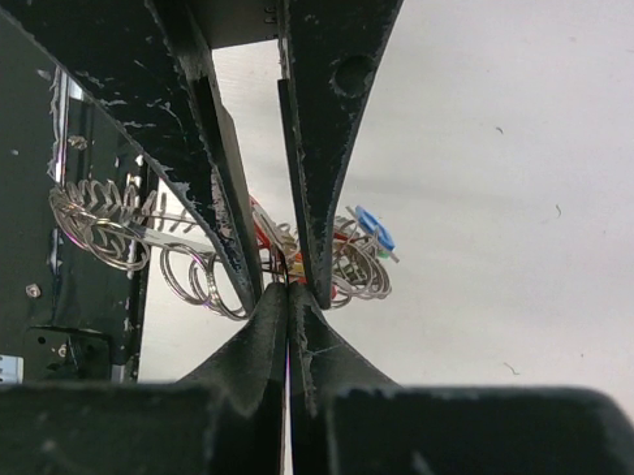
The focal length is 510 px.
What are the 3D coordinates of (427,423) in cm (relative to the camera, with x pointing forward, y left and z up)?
(3.4, -0.7, -1.2)

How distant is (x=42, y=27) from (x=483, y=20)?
1.169 feet

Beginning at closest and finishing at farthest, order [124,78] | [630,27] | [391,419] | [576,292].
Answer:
1. [391,419]
2. [124,78]
3. [630,27]
4. [576,292]

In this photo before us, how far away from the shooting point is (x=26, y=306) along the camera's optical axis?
1.309 ft

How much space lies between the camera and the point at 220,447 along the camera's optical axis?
1.39 inches

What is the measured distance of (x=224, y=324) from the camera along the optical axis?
41.3 cm

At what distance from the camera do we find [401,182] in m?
0.390

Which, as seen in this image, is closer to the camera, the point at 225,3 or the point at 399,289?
the point at 225,3

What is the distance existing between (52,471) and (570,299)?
44.5 cm

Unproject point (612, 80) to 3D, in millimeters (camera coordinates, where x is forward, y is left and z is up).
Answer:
(376, -215, 115)

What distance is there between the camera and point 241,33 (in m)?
0.133

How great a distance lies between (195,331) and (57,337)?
0.113 meters

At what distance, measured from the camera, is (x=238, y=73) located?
0.367m

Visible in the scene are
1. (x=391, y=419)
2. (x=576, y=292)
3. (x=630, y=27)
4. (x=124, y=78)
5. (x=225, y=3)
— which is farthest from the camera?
(x=576, y=292)

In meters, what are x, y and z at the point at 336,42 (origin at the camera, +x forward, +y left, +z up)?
(0.084, -0.003, 0.032)

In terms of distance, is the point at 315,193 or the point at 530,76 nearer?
the point at 315,193

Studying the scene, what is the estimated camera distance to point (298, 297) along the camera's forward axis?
12.7cm

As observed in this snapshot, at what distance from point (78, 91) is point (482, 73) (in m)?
0.296

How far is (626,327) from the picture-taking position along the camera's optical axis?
1.388 feet

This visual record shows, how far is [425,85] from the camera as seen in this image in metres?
0.373

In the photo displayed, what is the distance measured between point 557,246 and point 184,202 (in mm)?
365

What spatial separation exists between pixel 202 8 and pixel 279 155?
0.272 m

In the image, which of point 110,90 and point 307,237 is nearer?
point 110,90
